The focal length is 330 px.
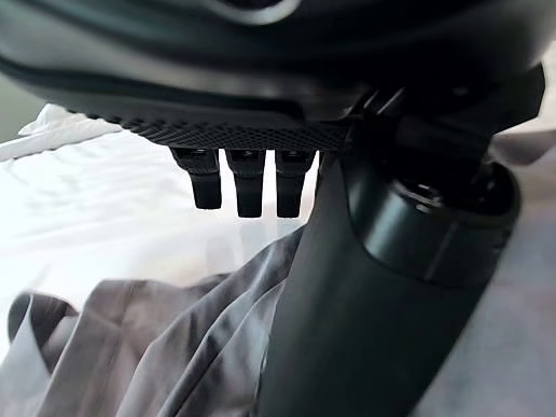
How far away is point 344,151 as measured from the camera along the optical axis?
0.264 feet

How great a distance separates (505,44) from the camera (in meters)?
0.054

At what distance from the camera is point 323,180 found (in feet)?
0.312

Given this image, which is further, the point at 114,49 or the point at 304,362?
the point at 304,362

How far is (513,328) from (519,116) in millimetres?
45

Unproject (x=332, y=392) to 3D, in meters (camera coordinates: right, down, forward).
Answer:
(0.014, 0.046, 0.081)

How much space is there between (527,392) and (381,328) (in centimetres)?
3.2

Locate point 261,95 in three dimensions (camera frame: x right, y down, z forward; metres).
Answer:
(-0.003, -0.023, 0.066)

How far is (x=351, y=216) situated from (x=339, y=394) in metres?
0.045

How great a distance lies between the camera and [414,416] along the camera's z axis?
0.102 meters

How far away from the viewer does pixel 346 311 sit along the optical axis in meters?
0.071

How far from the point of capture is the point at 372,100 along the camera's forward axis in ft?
0.237

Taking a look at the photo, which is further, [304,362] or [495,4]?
[304,362]

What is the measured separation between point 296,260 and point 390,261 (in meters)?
0.045

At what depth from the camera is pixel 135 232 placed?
12.44 inches

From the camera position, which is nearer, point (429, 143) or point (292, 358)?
point (429, 143)

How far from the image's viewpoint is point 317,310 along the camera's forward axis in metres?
0.082

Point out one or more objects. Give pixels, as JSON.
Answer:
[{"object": "grey garment", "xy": [140, 373]}]
